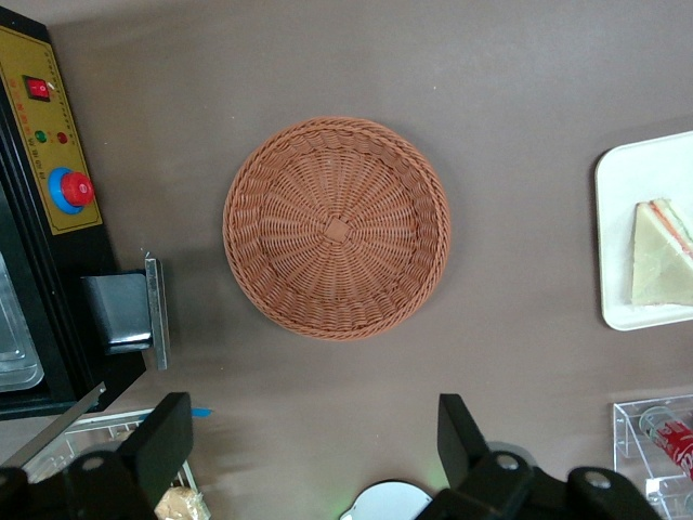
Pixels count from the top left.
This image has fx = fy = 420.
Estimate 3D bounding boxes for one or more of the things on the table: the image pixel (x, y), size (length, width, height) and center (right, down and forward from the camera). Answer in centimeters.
round wicker basket: [335, 228], [28.3, 28.2, 6.0], [-1.4, -3.8, 56.6] cm

